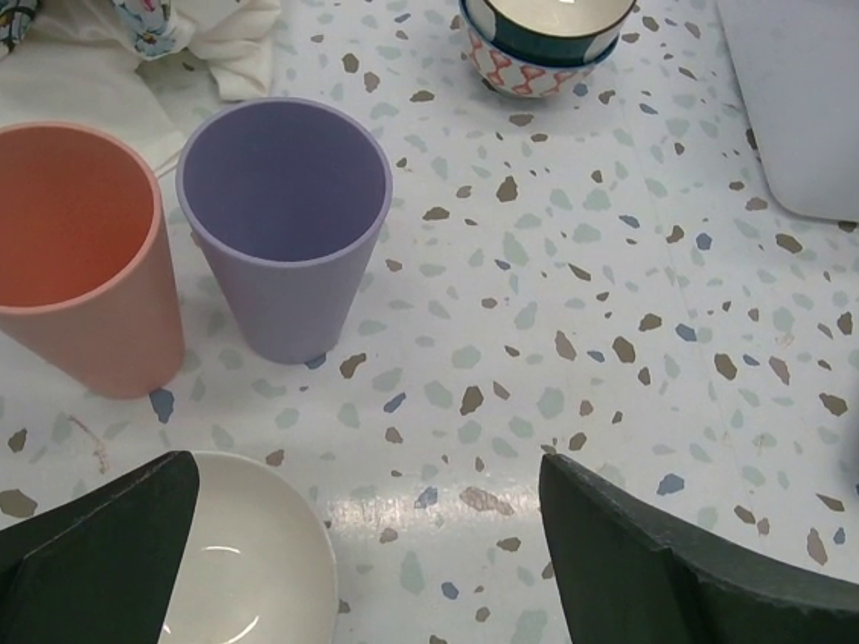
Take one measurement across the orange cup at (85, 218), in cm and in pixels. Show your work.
Real size ≈ 8.5 cm
Endpoints: (10, 335), (131, 150)
Size in the image = √((131 - 10)² + (335 - 150)²) = 221 px
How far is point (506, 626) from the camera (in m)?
0.307
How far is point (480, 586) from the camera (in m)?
0.313
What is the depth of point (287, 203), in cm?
30.3
